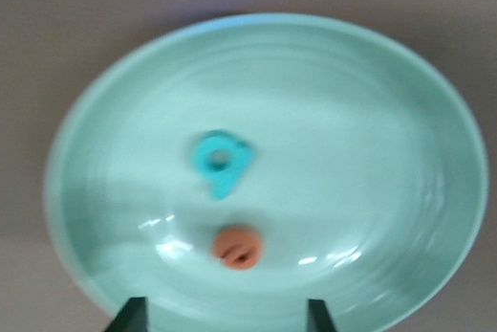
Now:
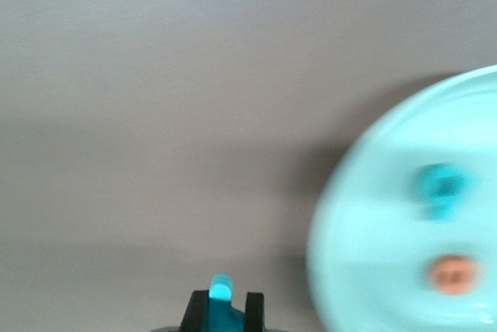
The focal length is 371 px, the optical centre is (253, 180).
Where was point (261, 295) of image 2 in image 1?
on the gripper
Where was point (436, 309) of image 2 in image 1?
[224, 276]
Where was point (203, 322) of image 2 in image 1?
on the gripper
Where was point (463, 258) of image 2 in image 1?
[246, 232]
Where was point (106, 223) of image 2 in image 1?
out of view
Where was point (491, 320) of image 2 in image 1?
[283, 289]
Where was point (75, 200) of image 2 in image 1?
out of view
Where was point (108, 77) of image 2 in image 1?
out of view
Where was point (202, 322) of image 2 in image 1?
on the gripper
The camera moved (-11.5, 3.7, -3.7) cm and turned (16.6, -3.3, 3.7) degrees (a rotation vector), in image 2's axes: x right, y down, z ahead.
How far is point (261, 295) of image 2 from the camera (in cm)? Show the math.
In image 1: it moves with the camera, so can't triangulate
Depth by eye ≈ 15.3 cm
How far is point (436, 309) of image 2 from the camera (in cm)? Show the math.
In image 1: (224, 276)
Lens distortion: small
Without the rotation = (224, 276) rotated by (-16.6, 3.3, -3.7) degrees = (254, 405)
Parallax in x = 254 − 436 = -182 px
Pixels from centre = 254 − 253 = 1 px
Depth = (focal length × move right − pixels from centre × move ahead) ÷ parallax = (371 × (-11.5) − 1 × (-3.7)) ÷ (-182) = (-4266.5 − (-3.7)) ÷ (-182) = -4262.8 ÷ (-182) = 23.4 cm
